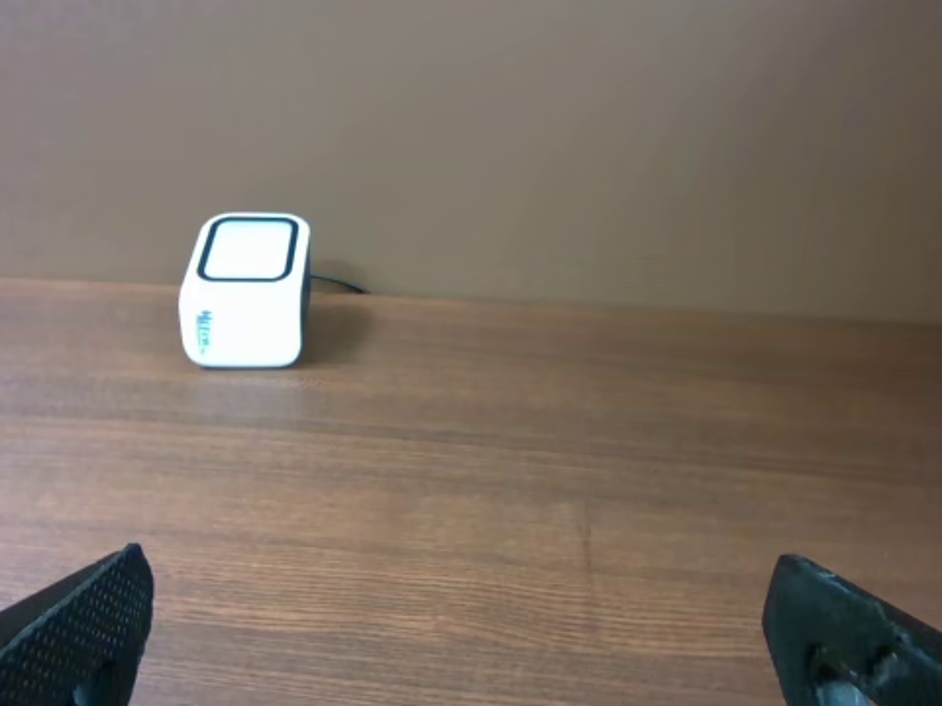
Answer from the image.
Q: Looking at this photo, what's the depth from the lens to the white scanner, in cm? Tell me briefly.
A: Around 47.9 cm.
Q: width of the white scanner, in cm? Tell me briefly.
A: Roughly 9.4 cm.
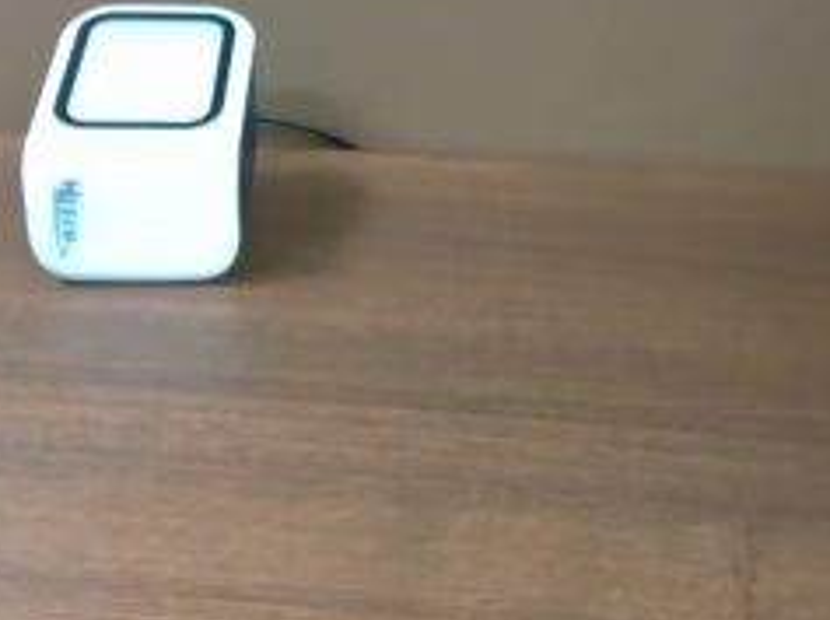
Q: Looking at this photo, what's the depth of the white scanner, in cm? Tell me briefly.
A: Around 48.0 cm.
